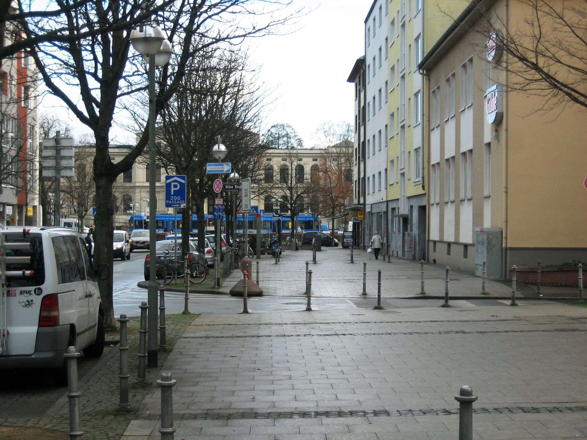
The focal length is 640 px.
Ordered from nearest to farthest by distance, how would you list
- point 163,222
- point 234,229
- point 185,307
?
point 185,307
point 234,229
point 163,222

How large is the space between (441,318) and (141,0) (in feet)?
26.7

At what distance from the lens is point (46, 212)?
4925 cm

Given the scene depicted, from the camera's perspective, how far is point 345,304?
16203mm

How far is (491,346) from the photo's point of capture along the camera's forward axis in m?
9.33

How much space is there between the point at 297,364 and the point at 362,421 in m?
2.62

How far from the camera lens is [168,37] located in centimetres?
1054

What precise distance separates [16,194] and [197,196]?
12.2m

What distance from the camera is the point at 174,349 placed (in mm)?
9352

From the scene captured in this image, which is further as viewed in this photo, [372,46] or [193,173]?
[372,46]

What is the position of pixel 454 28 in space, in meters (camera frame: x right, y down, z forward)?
(6.67, -7.91, 26.59)

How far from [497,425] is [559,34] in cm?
1843

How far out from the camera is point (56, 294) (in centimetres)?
680

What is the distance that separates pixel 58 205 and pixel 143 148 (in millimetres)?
2332

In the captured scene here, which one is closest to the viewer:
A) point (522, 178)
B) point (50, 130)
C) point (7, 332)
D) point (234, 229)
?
point (7, 332)

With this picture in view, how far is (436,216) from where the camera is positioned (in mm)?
32031

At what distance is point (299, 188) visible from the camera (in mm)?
65250

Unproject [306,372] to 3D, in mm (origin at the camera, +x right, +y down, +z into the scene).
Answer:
(154, 1822, 7688)

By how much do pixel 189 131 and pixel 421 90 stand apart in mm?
16924

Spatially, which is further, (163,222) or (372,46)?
(163,222)

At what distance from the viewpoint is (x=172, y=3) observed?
811 centimetres

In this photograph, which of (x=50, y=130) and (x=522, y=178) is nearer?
(x=522, y=178)

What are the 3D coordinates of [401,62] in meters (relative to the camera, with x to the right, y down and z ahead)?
(7.17, -10.45, 42.56)
